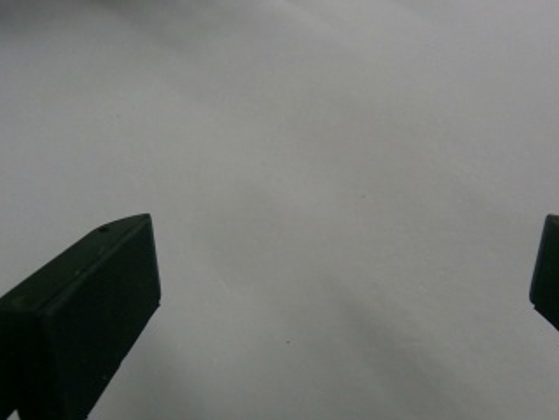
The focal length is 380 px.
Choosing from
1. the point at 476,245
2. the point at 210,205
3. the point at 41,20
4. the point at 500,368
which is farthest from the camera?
the point at 41,20

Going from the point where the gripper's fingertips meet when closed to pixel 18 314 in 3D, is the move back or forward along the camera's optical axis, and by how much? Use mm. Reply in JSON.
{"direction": "back", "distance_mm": 54}

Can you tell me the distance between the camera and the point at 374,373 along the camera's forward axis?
0.146m

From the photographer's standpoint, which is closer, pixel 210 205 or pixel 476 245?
pixel 476 245

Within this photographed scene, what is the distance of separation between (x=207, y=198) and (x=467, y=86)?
155 mm

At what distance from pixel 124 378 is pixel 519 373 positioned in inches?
6.11

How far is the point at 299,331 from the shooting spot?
0.514 feet

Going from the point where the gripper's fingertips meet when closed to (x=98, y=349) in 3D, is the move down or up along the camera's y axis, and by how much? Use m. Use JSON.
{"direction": "down", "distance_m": 0.018}

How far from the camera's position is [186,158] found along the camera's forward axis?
0.202 metres

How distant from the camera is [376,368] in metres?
0.147

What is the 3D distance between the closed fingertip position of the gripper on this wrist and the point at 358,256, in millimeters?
61

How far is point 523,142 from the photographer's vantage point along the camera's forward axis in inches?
7.29

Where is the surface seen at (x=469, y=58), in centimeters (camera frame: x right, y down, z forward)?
(11.2, -8.9, 21.5)

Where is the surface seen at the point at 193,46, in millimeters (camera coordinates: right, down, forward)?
(-53, -102, 241)

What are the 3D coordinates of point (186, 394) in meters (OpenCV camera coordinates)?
(-0.036, 0.072, 0.151)

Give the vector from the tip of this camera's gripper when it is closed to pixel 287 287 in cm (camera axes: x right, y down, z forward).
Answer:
(-1.3, 2.7, 5.4)

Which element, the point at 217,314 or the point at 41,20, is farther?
the point at 41,20

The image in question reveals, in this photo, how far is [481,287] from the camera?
0.155 metres

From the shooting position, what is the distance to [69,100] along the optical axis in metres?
0.229

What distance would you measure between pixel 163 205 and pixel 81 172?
0.052m

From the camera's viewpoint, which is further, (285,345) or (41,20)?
(41,20)

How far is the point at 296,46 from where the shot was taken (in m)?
0.232

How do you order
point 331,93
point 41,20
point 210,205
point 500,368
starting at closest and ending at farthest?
point 500,368
point 210,205
point 331,93
point 41,20

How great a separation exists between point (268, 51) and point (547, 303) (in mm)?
203

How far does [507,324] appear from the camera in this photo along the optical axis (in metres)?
0.148

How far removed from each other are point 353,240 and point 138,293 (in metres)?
0.109

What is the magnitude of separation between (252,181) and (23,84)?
15.9 cm
